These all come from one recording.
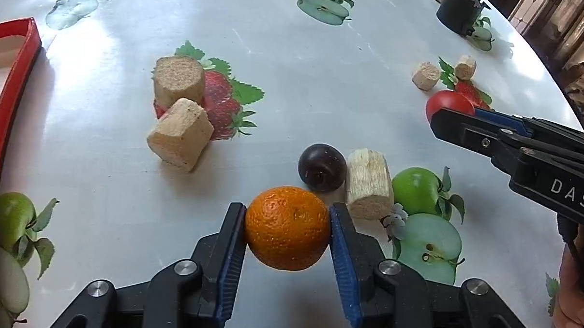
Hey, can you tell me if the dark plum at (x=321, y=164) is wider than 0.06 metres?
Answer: No
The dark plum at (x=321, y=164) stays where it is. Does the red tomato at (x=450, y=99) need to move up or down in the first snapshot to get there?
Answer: Down
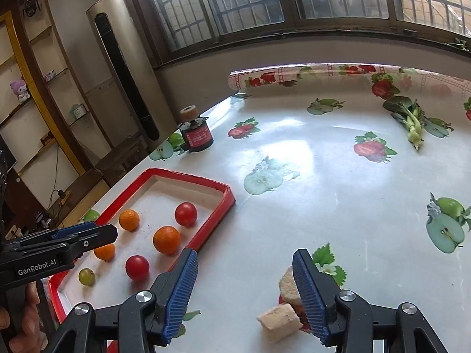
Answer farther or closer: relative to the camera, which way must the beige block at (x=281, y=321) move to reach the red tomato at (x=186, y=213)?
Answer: Farther
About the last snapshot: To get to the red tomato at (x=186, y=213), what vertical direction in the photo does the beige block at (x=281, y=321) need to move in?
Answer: Up
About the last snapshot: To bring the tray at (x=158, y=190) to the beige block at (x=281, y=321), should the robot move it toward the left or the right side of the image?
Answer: Right
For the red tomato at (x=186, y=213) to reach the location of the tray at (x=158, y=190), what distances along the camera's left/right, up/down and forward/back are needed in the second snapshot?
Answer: 0.080 metres to the left; 0.033 metres up; 0.098 metres forward
